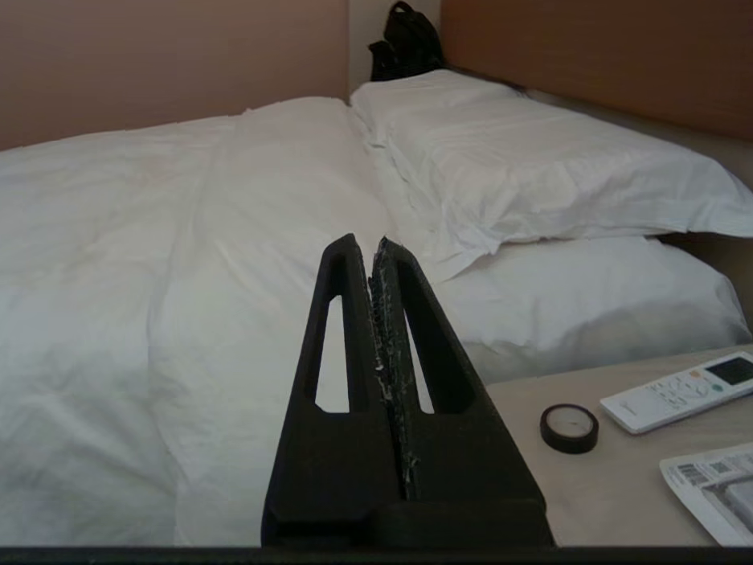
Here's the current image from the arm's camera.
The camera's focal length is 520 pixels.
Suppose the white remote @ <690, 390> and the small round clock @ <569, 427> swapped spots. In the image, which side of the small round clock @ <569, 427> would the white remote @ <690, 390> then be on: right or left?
Left.
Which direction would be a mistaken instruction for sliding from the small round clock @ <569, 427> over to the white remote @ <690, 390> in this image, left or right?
Left.
